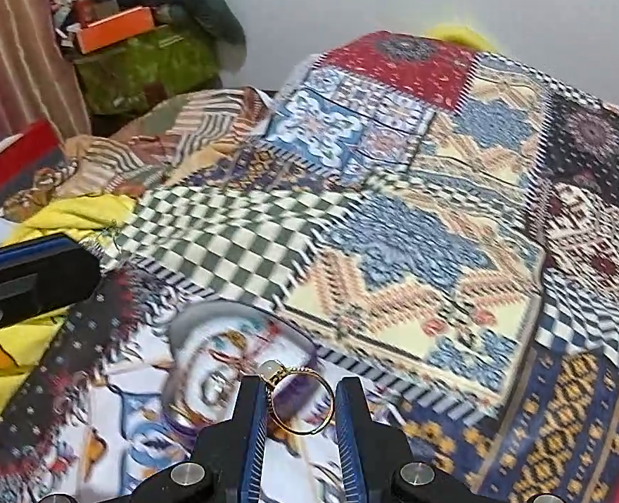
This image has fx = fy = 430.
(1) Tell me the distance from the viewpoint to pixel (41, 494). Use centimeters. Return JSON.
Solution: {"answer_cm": 21.3}
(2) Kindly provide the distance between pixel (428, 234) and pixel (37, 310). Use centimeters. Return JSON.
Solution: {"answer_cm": 30.8}
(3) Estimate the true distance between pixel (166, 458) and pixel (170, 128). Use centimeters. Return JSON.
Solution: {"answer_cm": 99.9}
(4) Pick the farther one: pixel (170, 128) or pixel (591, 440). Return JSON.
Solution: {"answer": "pixel (170, 128)"}
